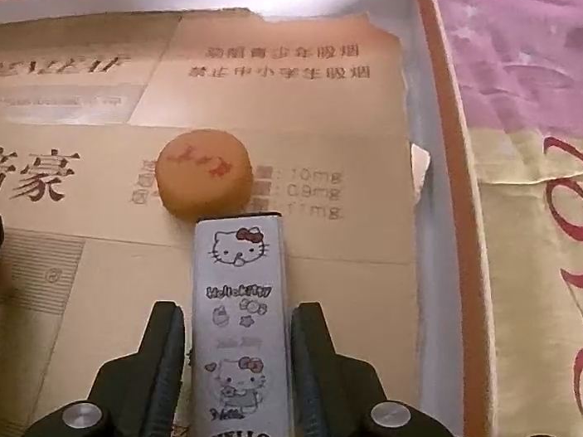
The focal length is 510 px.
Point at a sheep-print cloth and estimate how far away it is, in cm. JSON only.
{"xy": [581, 132], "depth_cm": 17.3}
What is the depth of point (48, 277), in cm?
15.1
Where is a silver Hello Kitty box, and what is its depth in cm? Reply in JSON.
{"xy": [242, 356], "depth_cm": 11.9}
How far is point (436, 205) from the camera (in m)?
0.147
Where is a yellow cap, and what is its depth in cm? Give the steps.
Location: (205, 171)
Endpoints: (156, 185), (251, 164)
Span in the image = √((251 - 156)² + (185 - 164)²) = 97 px
Actual span ≈ 3.0 cm
Depth = focal length × actual span / span in the image = 510 × 3.0 / 97 = 15.8 cm
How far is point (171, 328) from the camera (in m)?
0.106
